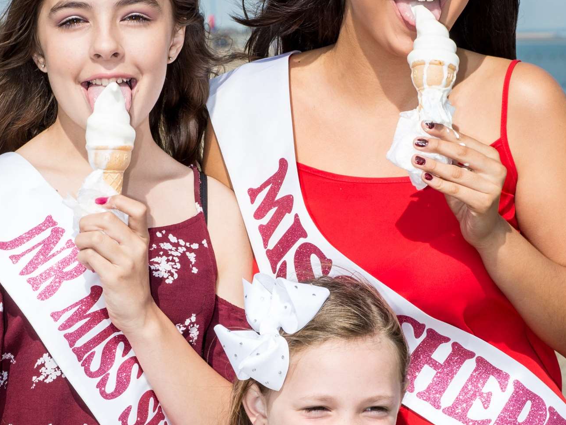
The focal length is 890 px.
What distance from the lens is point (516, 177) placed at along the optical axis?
2362 millimetres

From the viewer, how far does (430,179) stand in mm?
2125

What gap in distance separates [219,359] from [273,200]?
0.48 m

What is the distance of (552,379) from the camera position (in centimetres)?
252

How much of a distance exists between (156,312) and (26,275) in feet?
1.18

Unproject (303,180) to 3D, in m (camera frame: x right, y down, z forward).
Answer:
(0.06, -0.09, 2.60)

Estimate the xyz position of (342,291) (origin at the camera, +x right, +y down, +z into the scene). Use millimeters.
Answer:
(153, 206, 2312)

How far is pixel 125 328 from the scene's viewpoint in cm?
219

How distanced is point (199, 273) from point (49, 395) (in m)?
0.50

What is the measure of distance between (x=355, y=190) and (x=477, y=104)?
0.41m

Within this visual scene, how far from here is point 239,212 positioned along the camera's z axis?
2629 mm

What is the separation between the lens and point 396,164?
2212 mm

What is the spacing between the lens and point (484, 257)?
2.24 metres

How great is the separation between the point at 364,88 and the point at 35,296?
113 cm

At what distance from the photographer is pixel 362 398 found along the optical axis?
212cm

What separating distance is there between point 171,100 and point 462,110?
0.92 metres

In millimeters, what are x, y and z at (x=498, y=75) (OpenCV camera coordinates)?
(603, -383, 2499)

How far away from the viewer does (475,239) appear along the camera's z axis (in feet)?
7.24
